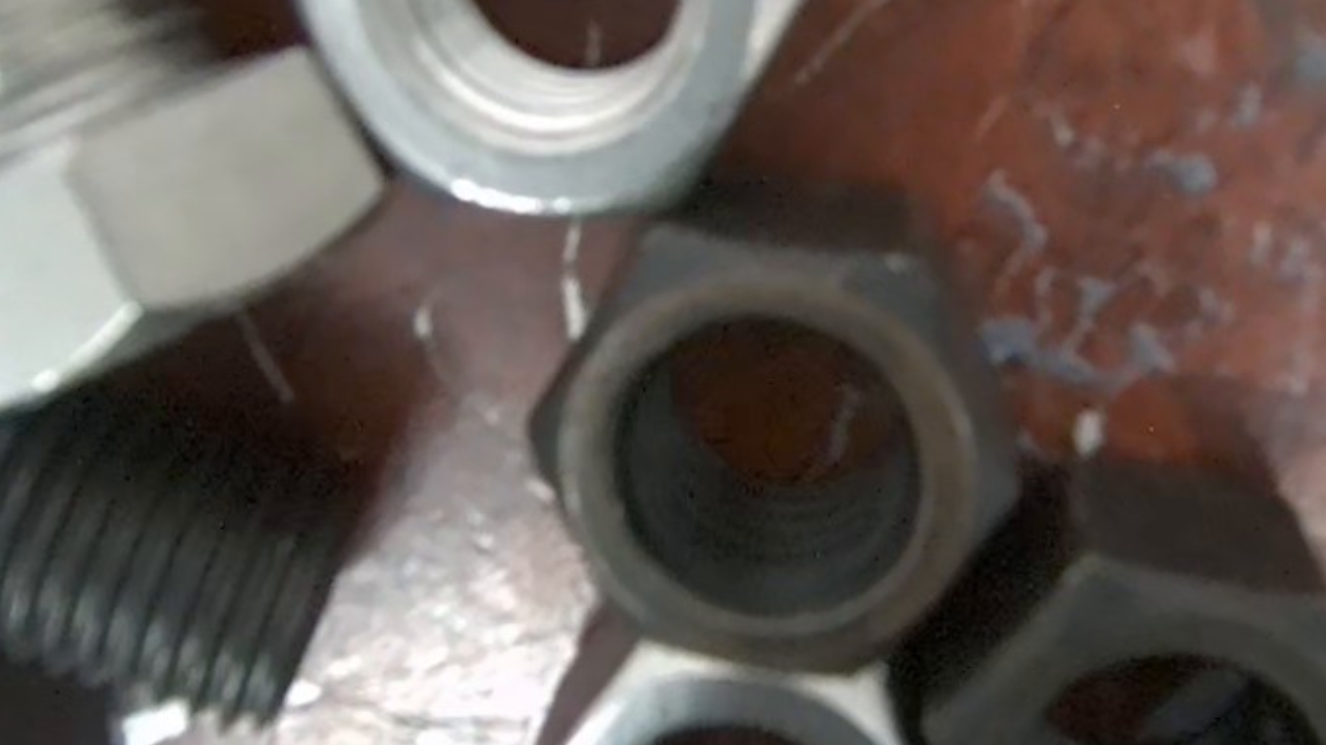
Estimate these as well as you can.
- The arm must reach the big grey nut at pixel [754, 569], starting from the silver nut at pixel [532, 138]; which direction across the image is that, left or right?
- Right.
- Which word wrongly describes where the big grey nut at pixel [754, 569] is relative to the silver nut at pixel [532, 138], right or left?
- Left.
